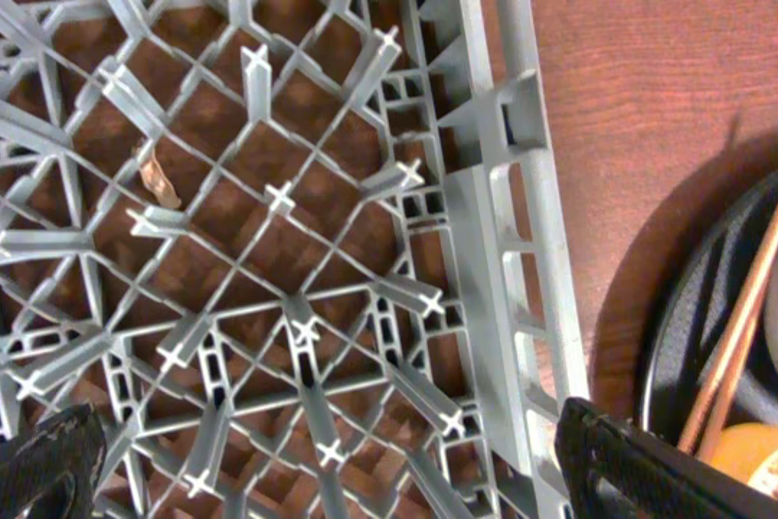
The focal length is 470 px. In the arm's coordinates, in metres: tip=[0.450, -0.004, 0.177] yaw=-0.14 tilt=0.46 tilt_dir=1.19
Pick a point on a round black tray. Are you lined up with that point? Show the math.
Round black tray: pixel (705, 290)
Going straight down, the gripper lands at: (304, 343)
Offset right in the picture ≈ 0.271 m
Offset up in the picture ≈ 0.015 m
Picture right, in the arm's axes = (cos(yaw), sin(yaw)) = (cos(-0.14), sin(-0.14)) = (0.990, -0.140)
Picture up, in the arm's axes = (-sin(yaw), cos(yaw)) = (0.140, 0.990)
Move = offset right × picture right + offset up × picture up = 0.271 × (0.990, -0.140) + 0.015 × (0.140, 0.990) = (0.270, -0.023) m
New position = tip + move = (0.450, -0.004) + (0.270, -0.023) = (0.720, -0.027) m
Length of the move = √(0.270² + (-0.023)²) = 0.271 m
Lined up (within 0.02 m)? 0.271 ≥ 0.02, so no
